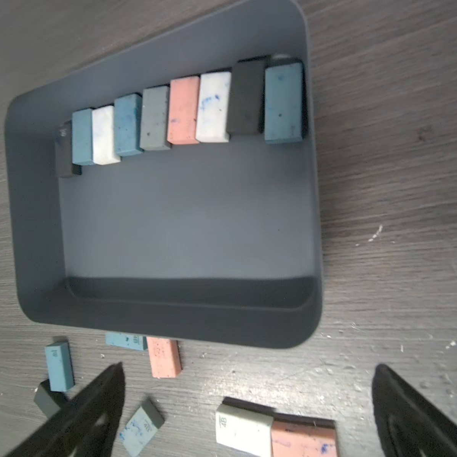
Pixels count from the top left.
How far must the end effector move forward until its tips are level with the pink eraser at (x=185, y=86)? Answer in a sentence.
Along the gripper's pointing direction, the pink eraser at (x=185, y=86) lies ahead of the fingertips by 6.2 in.

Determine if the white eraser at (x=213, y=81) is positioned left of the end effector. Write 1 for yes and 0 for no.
1

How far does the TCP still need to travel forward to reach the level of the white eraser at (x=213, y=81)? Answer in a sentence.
Ignoring sideways offset, the white eraser at (x=213, y=81) is ahead of the fingertips along the approach axis by 5.9 in.

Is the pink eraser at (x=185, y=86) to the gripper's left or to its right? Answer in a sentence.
Horizontally, the pink eraser at (x=185, y=86) is offset from the gripper to the left.

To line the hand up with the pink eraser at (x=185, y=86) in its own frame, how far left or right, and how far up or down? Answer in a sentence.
To center the pink eraser at (x=185, y=86) on the tool axis, the gripper moves 2.2 in to the left and 3.6 in up.

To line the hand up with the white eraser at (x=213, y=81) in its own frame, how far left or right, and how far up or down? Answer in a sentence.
In the tool frame, pointing the fingers straight at the white eraser at (x=213, y=81) calls for a shift of 1.3 in to the left and 3.7 in up.

